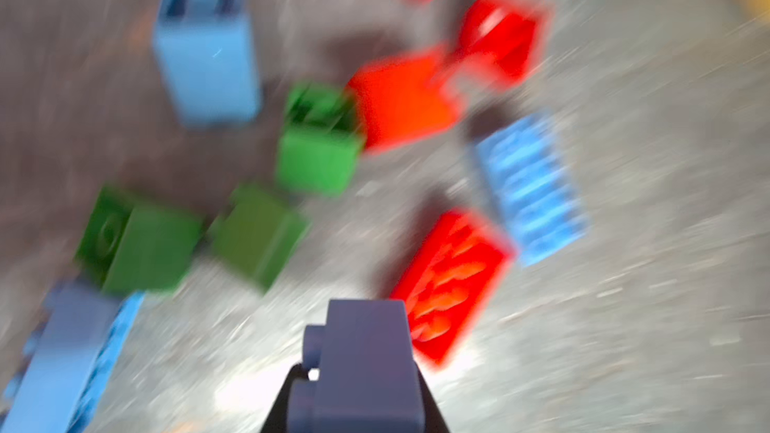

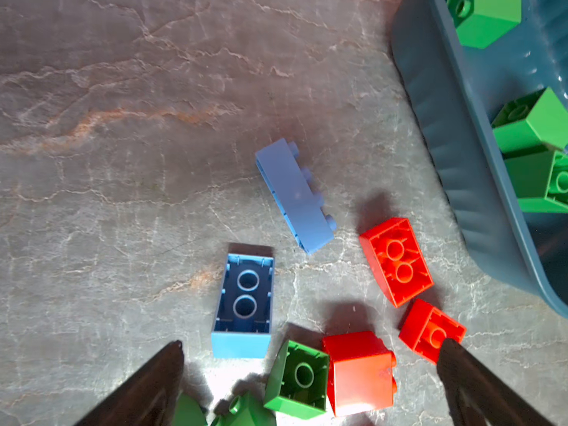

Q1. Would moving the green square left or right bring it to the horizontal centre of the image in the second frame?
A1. left

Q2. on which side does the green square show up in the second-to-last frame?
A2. left

